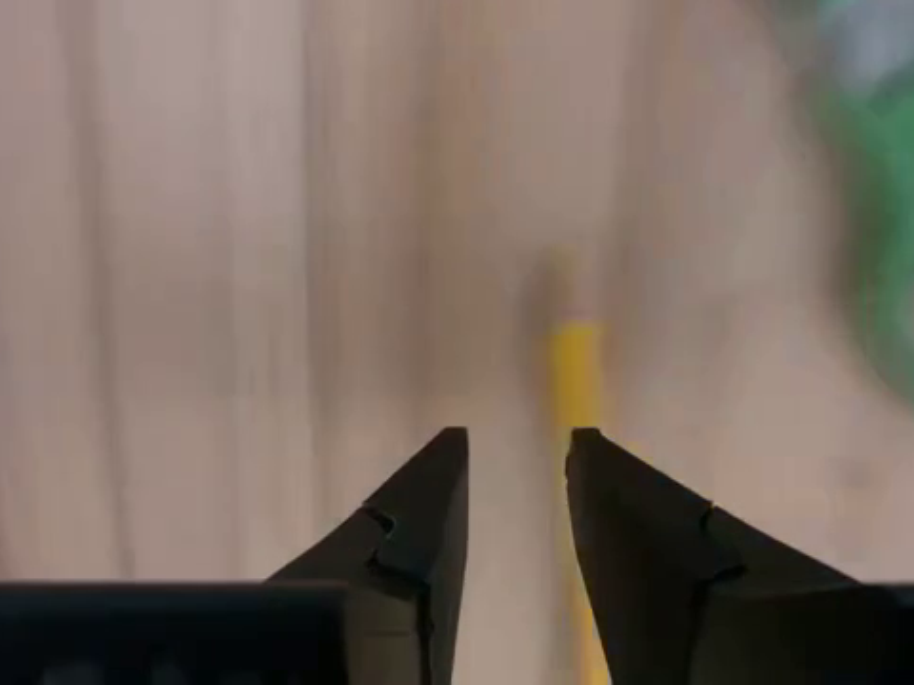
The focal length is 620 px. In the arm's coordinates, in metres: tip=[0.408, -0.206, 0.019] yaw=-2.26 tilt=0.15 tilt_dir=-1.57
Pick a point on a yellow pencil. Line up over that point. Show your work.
Yellow pencil: pixel (576, 371)
Where the gripper would land: (507, 415)
Error right in the picture ~ 0.013 m
Error up in the picture ~ 0.009 m
Picture right, in the arm's axes = (cos(yaw), sin(yaw)) = (cos(-2.26), sin(-2.26)) = (-0.636, -0.772)
Picture up, in the arm's axes = (-sin(yaw), cos(yaw)) = (0.772, -0.636)
Move = error right * picture right + error up * picture up = 0.013 * (-0.636, -0.772) + 0.009 * (0.772, -0.636) = (-0.001, -0.016) m
Goal = tip + move = (0.408, -0.206) + (-0.001, -0.016) = (0.407, -0.222) m
Length of the move = sqrt((-0.001)**2 + (-0.016)**2) = 0.016 m
Lined up before the move (within 0.02 m)? 0.016 < 0.02, so yes
